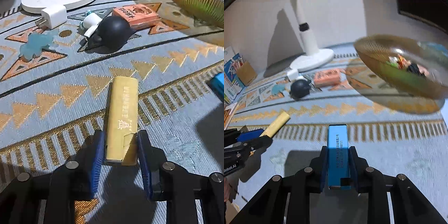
| the orange box seen at <136, 15> range from camera | 185 mm |
| the white charger plug seen at <52, 18> depth (from camera) | 178 mm |
| the spot at pixel <101, 43> depth | 163 mm |
| nearest to cam (the slim yellow box seen at <122, 117>|the spot at pixel <177, 185>) | The spot at pixel <177, 185> |
